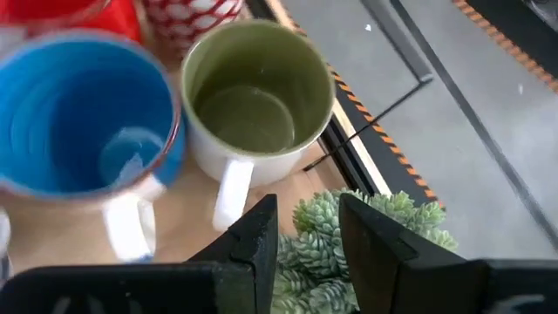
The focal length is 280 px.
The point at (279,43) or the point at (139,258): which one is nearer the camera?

the point at (139,258)

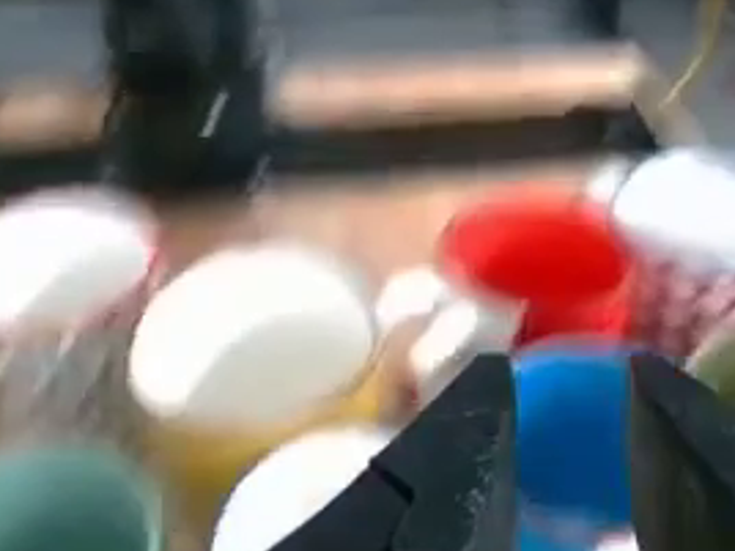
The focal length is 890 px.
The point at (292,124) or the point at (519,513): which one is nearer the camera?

the point at (519,513)

